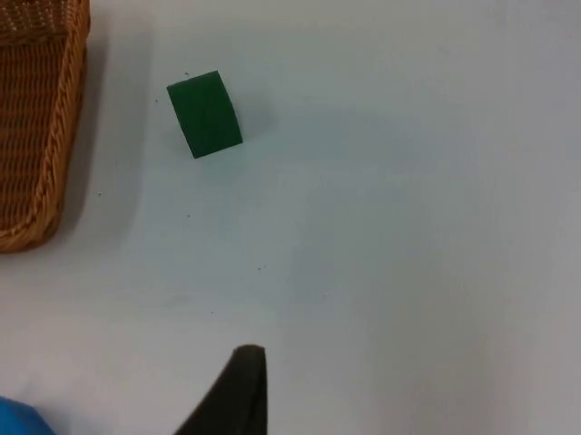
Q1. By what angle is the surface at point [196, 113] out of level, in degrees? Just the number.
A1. 4

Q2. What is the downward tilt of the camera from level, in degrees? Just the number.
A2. 62

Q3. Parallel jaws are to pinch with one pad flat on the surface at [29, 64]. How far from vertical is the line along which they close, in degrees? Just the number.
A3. 0

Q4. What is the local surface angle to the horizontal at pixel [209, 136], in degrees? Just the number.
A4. 89

